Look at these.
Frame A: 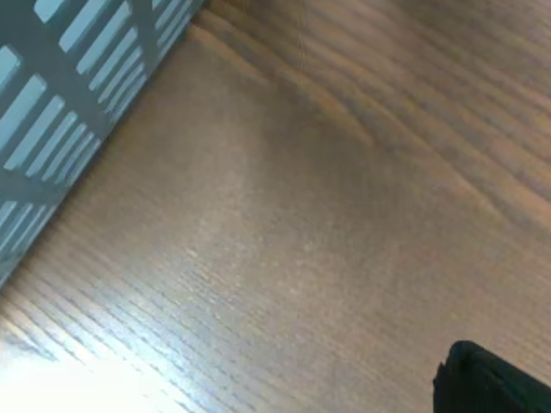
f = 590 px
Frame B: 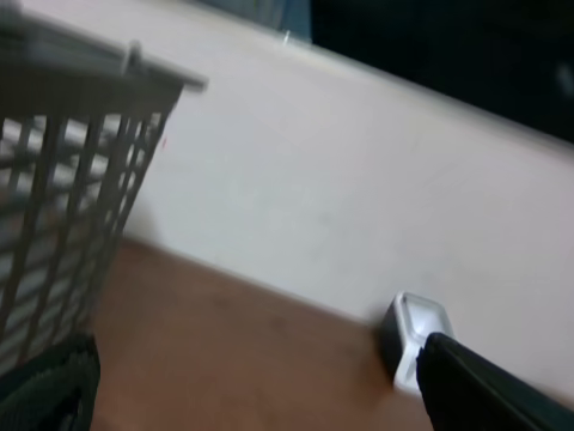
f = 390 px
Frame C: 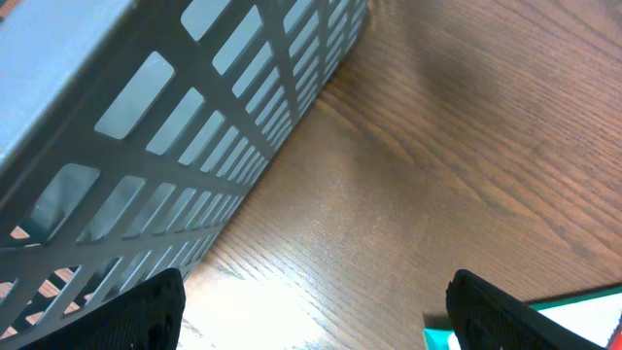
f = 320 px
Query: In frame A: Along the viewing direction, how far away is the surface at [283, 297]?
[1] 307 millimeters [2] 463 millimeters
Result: [1] 307 millimeters
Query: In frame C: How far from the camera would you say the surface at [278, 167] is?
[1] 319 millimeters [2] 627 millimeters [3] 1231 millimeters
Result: [1] 319 millimeters
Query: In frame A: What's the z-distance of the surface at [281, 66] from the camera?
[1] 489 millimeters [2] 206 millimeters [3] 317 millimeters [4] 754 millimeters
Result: [3] 317 millimeters
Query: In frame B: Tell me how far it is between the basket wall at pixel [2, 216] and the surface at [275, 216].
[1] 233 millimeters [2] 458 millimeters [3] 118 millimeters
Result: [2] 458 millimeters
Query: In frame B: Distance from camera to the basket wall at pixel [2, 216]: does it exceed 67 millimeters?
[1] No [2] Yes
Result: [2] Yes
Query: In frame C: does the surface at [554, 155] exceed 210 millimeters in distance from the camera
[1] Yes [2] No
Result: [1] Yes
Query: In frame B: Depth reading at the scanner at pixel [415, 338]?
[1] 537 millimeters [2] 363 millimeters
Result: [1] 537 millimeters
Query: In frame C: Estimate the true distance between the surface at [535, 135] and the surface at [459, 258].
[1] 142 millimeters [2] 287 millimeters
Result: [1] 142 millimeters
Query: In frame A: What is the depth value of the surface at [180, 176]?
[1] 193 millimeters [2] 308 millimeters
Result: [2] 308 millimeters
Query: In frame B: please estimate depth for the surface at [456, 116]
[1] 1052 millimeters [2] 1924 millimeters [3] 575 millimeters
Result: [3] 575 millimeters
